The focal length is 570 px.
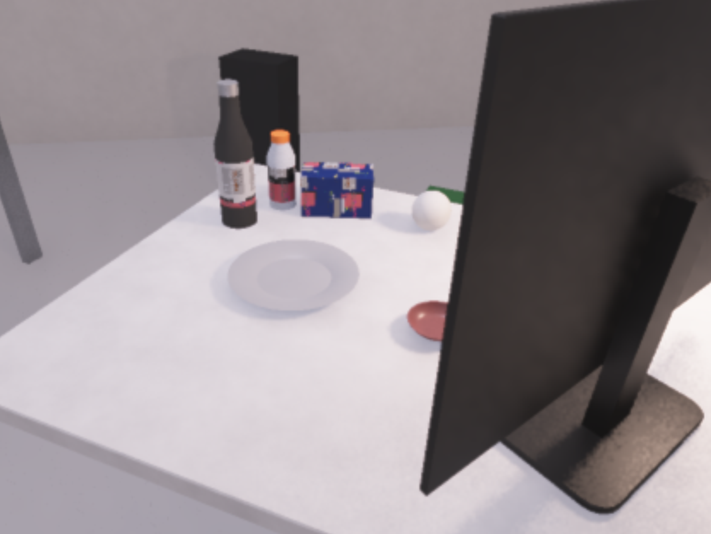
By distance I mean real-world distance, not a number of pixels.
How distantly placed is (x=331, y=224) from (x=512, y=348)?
613 mm

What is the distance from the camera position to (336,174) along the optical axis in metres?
0.979

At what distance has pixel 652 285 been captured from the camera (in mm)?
496

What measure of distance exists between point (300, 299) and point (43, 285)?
1.966m

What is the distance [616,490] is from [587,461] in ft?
0.122

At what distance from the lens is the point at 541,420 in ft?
1.997

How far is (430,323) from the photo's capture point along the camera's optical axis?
756mm

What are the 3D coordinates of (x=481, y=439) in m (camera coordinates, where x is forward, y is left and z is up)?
(0.450, -0.100, -0.137)

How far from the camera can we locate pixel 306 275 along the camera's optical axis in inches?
33.21

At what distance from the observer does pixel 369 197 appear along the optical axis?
0.986 meters

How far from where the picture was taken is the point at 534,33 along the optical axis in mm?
269

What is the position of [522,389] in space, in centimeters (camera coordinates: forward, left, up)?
(45.8, -13.5, -9.9)

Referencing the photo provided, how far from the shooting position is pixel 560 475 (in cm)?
54.9

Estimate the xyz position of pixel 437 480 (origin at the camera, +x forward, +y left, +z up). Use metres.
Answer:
(0.429, -0.062, -0.162)

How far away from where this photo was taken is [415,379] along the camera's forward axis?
2.200 feet

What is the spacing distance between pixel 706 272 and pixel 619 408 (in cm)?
21.1
